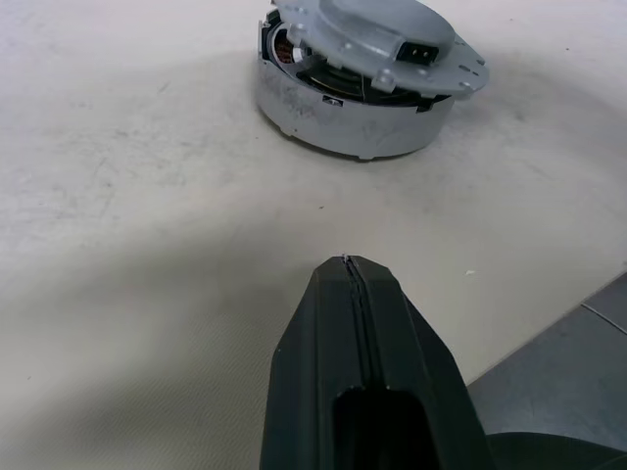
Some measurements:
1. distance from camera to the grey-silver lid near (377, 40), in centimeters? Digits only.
14.0
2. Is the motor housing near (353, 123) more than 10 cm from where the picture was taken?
Yes
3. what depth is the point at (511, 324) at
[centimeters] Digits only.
11.9
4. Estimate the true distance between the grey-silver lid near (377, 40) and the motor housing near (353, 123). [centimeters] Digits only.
3.1
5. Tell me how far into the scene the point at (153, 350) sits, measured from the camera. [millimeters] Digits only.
97
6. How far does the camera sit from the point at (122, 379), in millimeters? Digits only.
95
